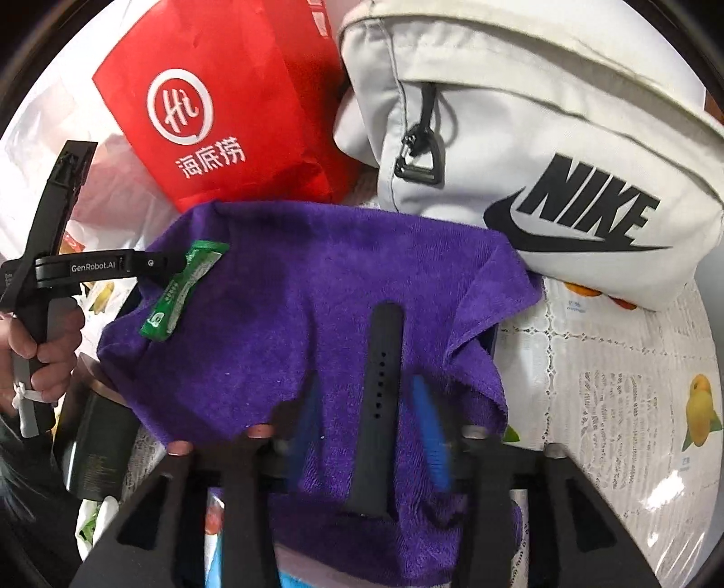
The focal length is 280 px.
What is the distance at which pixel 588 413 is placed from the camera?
12.4 cm

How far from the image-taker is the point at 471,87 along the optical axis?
0.106 metres

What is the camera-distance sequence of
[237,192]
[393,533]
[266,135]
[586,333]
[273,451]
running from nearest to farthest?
[273,451], [393,533], [586,333], [266,135], [237,192]

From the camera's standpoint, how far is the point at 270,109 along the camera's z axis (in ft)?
0.542

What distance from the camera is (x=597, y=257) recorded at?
0.133 m

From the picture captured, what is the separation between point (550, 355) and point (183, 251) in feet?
1.174

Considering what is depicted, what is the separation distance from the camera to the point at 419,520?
0.096 metres

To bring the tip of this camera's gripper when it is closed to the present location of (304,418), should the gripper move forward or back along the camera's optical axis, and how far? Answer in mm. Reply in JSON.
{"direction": "back", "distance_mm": 39}

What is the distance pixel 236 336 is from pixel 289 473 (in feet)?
0.504

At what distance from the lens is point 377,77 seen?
132mm

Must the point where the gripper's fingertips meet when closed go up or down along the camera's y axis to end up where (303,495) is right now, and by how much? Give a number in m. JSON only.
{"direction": "down", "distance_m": 0.071}

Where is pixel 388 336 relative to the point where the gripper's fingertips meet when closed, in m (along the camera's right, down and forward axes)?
(0.012, -0.018, 0.047)

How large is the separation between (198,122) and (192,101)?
0.024 m

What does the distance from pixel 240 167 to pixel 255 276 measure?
4.20 inches

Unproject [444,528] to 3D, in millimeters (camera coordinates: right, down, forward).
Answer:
(33, 95, 88)

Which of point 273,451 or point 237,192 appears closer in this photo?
point 273,451

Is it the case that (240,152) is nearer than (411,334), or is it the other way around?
(411,334)

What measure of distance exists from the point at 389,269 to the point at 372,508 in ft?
0.516

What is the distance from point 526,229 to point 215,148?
10.35 inches

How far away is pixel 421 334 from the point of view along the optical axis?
0.172 m

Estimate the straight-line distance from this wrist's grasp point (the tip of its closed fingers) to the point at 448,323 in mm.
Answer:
68

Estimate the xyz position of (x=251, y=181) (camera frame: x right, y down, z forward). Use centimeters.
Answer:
(-11.1, -12.0, 23.0)

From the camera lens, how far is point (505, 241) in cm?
15.8

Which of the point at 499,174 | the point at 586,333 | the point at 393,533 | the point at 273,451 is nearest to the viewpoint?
the point at 273,451

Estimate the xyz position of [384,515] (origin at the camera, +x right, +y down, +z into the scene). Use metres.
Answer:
(0.009, 0.111, 0.118)

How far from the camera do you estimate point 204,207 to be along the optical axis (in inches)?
10.16

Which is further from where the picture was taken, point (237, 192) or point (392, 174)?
point (237, 192)
